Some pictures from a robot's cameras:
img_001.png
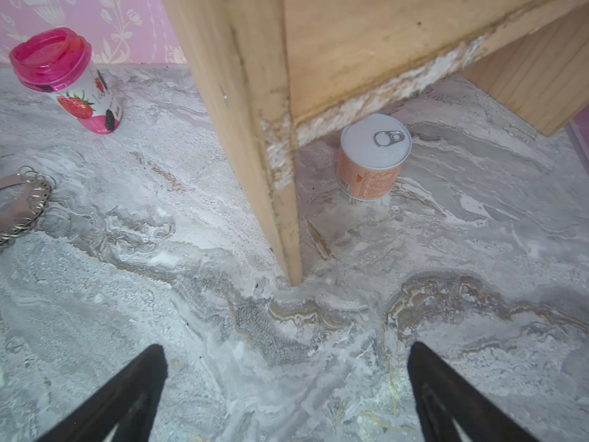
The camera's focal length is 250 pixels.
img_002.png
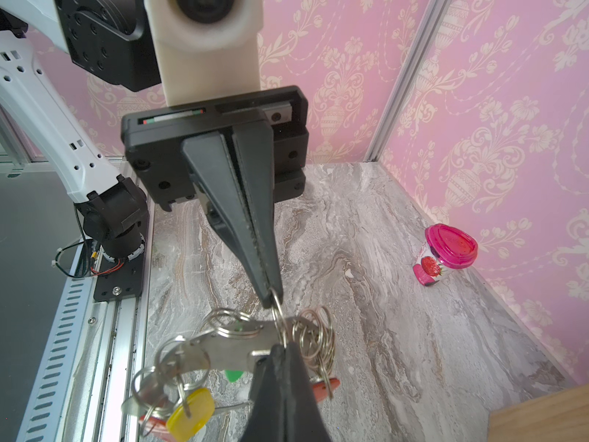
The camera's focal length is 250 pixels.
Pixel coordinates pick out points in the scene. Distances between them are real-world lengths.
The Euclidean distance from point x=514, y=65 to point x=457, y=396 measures sixty-one centimetres.
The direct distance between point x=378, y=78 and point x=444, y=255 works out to fifty-four centimetres.
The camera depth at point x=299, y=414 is six centimetres.
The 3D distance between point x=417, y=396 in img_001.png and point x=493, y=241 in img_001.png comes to twenty-seven centimetres.
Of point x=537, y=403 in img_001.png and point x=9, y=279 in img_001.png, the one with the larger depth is point x=9, y=279 in img_001.png.
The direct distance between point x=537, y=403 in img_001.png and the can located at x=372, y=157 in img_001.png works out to twenty-five centimetres.
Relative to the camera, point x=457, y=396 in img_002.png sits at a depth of forty-two centimetres.
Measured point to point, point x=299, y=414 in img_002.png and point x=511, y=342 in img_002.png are sixty-three centimetres apart.
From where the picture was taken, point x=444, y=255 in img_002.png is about forty-nine centimetres away.
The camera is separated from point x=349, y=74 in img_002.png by seventy-one centimetres.
